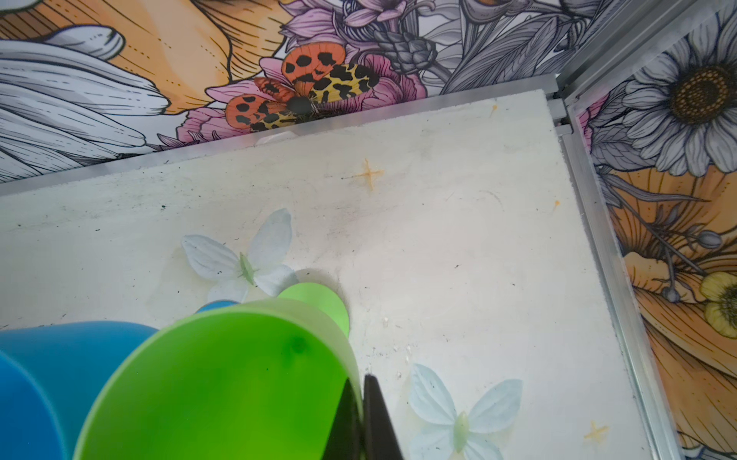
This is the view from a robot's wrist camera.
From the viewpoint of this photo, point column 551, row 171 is 0.26m away.
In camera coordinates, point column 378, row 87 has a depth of 0.26m.
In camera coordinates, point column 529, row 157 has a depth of 0.26m.
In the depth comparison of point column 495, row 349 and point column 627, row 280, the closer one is point column 495, row 349.
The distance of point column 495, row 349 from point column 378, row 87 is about 0.26m.
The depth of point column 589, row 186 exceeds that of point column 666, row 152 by 0.06m.
